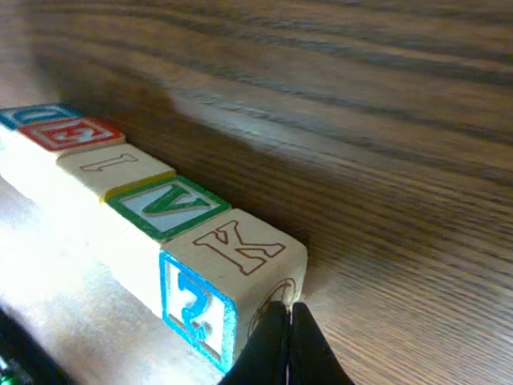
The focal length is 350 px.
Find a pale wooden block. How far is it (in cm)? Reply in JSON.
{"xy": [232, 262], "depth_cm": 9.2}
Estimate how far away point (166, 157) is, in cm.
13.5
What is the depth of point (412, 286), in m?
0.09
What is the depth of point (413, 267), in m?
0.09
